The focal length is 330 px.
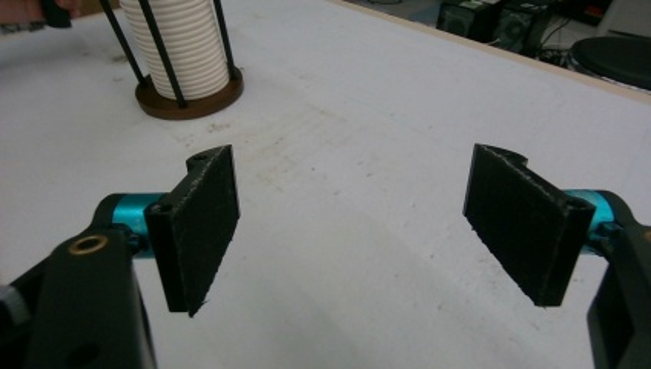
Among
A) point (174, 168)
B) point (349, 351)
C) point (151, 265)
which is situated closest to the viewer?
point (349, 351)

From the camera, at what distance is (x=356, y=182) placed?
0.838ft

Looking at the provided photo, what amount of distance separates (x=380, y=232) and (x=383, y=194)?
0.036m

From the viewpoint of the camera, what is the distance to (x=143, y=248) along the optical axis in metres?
0.079

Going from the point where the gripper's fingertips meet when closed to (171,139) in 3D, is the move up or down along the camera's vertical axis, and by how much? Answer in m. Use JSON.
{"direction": "up", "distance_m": 0.046}

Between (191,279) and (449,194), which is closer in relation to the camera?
(191,279)

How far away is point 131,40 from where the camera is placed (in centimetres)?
45.0

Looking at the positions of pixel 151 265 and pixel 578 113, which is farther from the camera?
pixel 578 113

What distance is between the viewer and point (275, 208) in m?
0.238

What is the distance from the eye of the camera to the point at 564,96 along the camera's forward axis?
34.3 centimetres

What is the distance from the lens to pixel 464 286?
0.194 metres

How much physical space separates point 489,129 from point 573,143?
0.229 ft

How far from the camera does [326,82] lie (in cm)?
36.5

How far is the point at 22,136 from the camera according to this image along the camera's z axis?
0.300m

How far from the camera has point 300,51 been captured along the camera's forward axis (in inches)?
16.62

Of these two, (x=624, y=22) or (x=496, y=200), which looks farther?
(x=624, y=22)

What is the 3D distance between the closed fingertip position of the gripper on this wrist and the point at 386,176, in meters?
0.153

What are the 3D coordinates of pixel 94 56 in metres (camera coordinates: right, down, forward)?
(-0.291, -0.161, 0.417)

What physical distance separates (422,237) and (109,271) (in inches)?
7.50

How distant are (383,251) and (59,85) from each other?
39.5 cm

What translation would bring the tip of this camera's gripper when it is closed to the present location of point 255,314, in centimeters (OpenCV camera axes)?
(-4.7, 6.5, 7.1)

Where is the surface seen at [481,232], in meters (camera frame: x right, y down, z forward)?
(0.049, 0.015, 0.104)

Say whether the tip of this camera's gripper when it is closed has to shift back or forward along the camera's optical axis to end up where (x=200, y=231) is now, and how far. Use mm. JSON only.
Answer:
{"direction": "back", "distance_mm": 29}

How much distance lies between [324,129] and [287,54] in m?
0.164

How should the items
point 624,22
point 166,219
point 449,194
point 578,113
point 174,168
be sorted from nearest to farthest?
point 166,219 < point 449,194 < point 174,168 < point 578,113 < point 624,22

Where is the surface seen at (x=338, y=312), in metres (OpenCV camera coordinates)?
(0.007, 0.071, 0.183)

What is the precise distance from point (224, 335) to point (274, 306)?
0.029m
